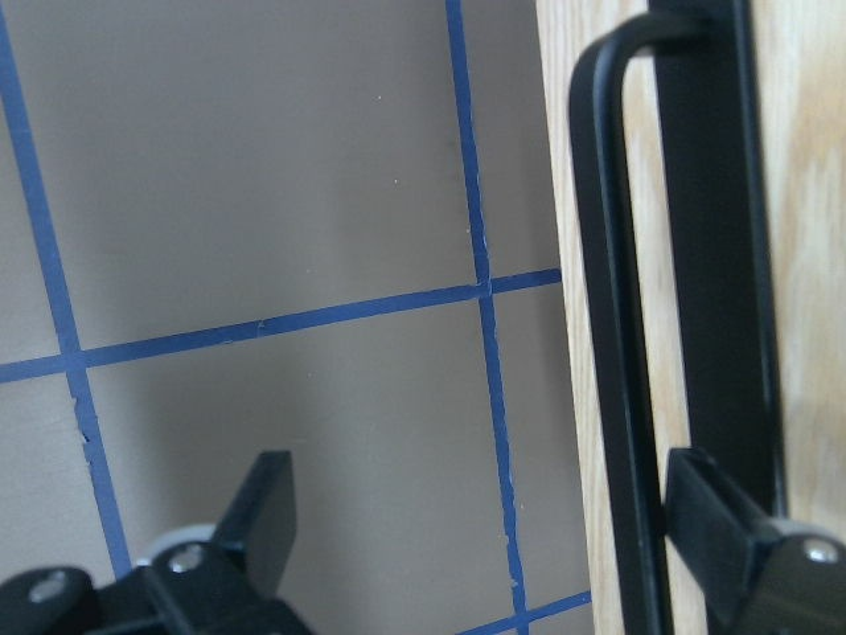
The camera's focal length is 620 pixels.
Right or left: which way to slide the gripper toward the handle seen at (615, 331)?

Hmm, right.

